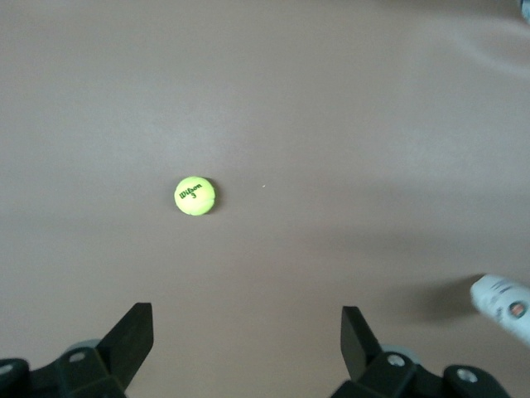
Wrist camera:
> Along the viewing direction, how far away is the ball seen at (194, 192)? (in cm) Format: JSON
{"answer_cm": 54.3}
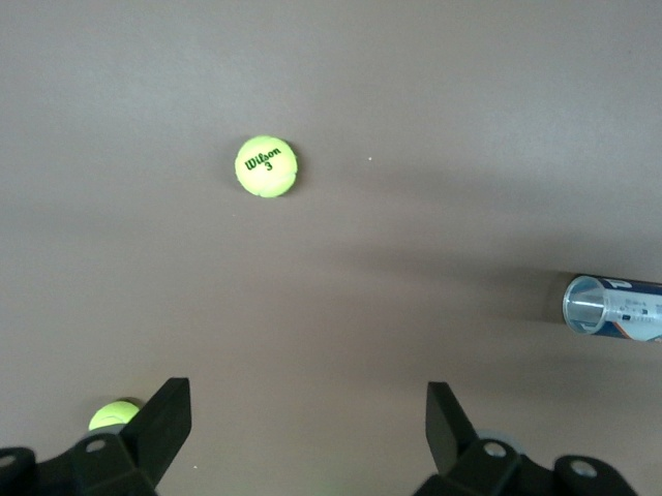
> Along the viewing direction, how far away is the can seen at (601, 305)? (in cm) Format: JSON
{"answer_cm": 49.0}
